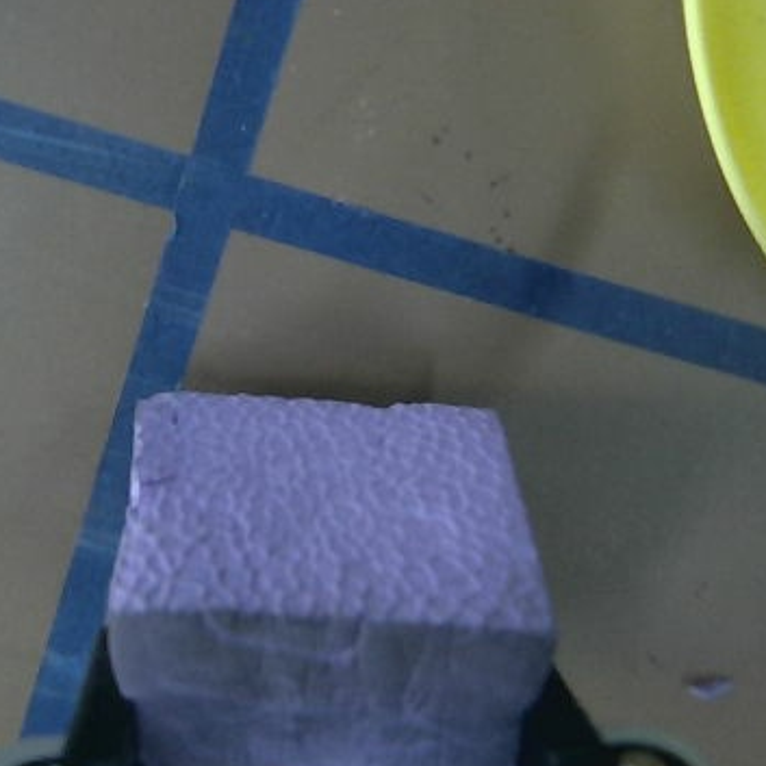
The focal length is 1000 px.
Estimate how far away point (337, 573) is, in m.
0.127
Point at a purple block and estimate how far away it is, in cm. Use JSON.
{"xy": [333, 619], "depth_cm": 12.2}
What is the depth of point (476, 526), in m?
0.135
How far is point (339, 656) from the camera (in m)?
0.124
